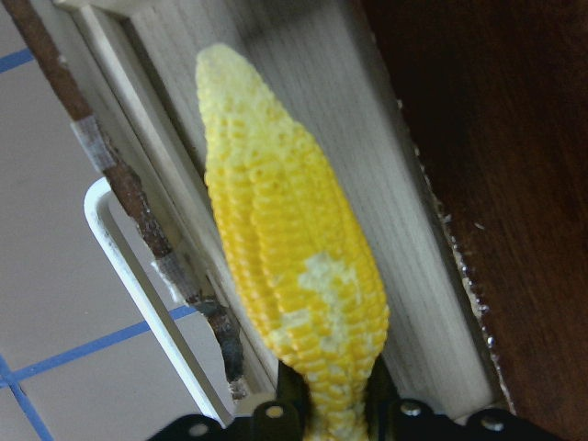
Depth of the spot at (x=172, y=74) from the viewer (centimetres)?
Approximately 22.3 centimetres.

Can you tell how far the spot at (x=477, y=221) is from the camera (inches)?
Close to 6.4 inches.

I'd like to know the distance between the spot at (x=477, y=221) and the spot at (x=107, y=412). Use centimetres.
Around 39.0 centimetres.

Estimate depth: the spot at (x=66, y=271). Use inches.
About 14.6 inches.

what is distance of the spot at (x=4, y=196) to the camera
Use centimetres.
Depth: 35.2 centimetres.

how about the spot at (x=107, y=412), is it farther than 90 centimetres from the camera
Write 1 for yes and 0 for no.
0

